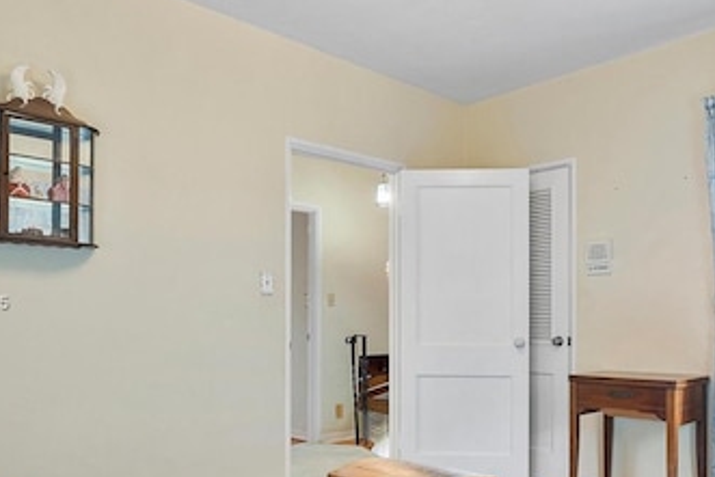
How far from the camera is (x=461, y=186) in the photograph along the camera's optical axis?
13.6 feet

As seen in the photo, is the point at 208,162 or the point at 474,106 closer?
the point at 208,162

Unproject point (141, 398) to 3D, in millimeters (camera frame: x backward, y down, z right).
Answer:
(-3044, 730, -962)

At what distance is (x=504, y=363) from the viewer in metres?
3.95

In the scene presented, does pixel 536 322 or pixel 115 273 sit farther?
pixel 536 322

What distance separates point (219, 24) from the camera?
3.49 m

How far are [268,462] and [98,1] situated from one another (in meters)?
2.30

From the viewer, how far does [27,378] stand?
2.77 m

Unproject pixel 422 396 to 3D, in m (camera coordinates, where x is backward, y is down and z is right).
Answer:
(-4.03, 0.99, 0.41)

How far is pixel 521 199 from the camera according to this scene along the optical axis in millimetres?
4055

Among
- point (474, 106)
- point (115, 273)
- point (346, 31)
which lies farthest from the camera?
point (474, 106)

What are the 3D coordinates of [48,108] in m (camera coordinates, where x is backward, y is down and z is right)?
(-2.87, -0.51, -1.22)

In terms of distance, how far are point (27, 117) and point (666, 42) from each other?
3.10 m

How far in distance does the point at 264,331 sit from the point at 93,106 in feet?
4.27

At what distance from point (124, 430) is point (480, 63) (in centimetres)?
275

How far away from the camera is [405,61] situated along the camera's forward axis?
157 inches

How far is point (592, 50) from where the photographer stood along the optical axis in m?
3.70

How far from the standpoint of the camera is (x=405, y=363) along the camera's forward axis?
406 centimetres

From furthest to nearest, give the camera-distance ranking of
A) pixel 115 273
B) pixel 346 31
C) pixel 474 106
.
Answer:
1. pixel 474 106
2. pixel 346 31
3. pixel 115 273

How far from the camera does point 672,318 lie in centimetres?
337

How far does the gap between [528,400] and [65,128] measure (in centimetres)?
284

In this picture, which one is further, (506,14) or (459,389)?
(459,389)

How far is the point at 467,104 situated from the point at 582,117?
3.13 feet
